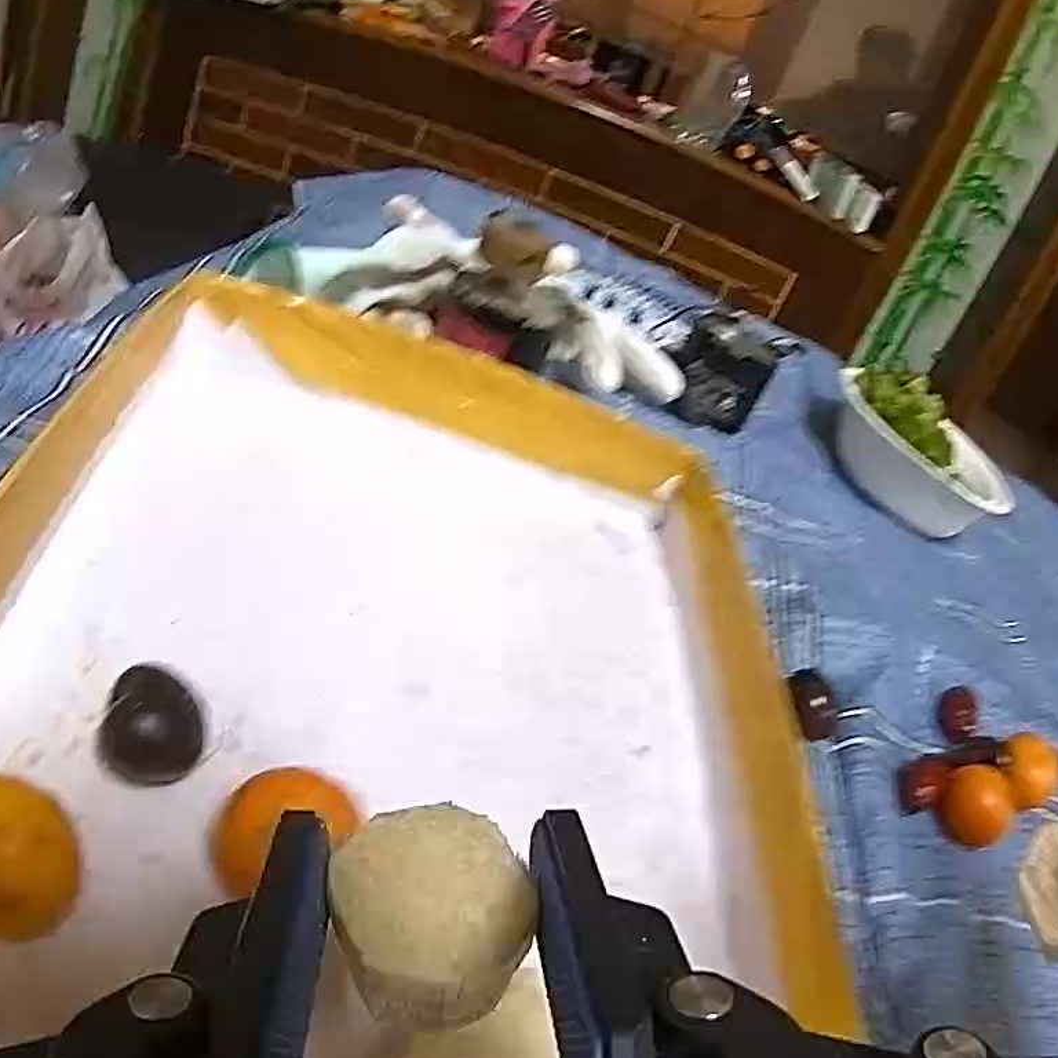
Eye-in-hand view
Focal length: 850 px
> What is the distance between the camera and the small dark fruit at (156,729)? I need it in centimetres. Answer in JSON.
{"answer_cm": 18.9}
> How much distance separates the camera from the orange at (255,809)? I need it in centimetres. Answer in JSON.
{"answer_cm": 17.8}
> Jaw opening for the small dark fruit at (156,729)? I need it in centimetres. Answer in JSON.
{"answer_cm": 2.5}
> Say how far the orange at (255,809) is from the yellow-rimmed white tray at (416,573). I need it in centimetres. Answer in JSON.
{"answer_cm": 13.1}
